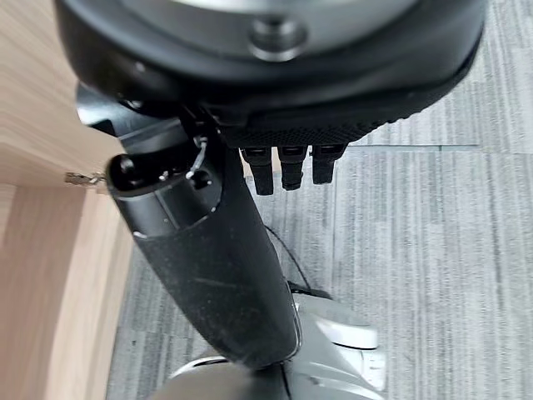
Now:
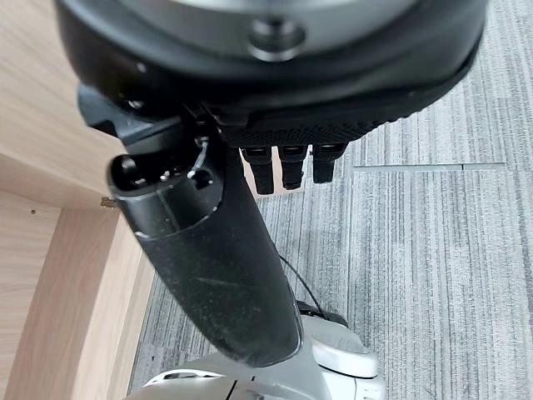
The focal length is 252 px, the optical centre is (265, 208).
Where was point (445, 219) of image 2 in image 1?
[424, 198]
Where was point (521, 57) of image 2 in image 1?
[496, 43]
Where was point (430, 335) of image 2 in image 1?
[408, 306]
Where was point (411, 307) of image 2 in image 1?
[392, 282]
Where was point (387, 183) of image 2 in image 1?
[370, 163]
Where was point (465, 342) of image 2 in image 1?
[440, 312]
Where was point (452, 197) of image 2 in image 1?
[430, 177]
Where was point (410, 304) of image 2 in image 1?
[390, 279]
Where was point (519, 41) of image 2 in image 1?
[495, 27]
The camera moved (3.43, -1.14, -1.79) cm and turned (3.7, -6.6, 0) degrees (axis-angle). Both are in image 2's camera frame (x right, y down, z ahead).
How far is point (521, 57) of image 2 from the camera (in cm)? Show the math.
Same point in image 1: (496, 43)
Lens distortion: too large to triangulate
Depth by eye ≈ 61.3 cm
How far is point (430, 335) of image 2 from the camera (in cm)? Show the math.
Same point in image 1: (408, 306)
Lens distortion: small
Corrected for the turn = (408, 306) rotated by (-3.7, 6.6, 0) degrees = (454, 334)
Shift in x = 454 - 430 = 24 px
Pixels from centre = 454 - 265 = 189 px
Depth = (focal length * move right - pixels from centre * move ahead) / shift = (252 * 3.43 - 189 * (-1.79)) / 24 = (864.36 - (-338.31)) / 24 = 1202.67 / 24 = 50.1 cm
